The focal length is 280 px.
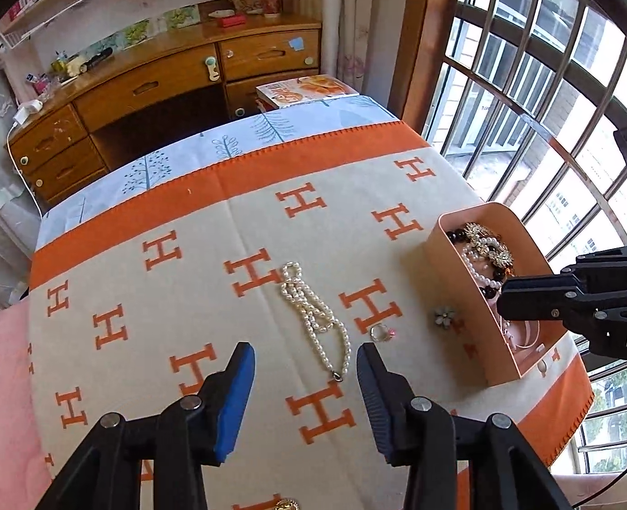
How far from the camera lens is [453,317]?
240mm

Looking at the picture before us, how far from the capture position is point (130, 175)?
36.5 cm

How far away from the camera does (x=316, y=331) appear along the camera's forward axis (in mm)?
246

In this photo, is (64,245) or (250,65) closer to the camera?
(64,245)

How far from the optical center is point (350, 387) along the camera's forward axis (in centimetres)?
21.9

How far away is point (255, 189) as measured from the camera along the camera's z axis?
1.101 feet

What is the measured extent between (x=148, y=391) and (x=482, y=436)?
26.5cm

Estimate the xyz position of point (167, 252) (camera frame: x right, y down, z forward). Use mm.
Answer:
(-164, -6, 286)

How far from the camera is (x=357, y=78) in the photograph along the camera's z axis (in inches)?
34.72

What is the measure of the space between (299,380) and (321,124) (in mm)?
377

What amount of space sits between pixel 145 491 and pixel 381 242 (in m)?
0.357

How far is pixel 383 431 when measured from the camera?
7.1 centimetres

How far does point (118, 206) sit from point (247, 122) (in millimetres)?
247

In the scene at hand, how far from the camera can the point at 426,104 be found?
78.2 centimetres

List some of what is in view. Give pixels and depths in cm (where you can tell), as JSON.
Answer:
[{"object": "pink stone", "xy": [381, 333], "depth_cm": 24.6}, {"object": "long white pearl necklace", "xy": [314, 317]}, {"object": "little white flower-shaped earring", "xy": [444, 314], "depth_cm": 24.4}, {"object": "orange-and-cream H-patterned blanket", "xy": [167, 227], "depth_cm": 30.5}]

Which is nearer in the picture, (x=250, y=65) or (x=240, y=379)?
(x=240, y=379)

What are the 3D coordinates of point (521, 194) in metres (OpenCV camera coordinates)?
(1.418, -0.446, 1.492)

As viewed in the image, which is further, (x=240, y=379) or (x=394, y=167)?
(x=394, y=167)
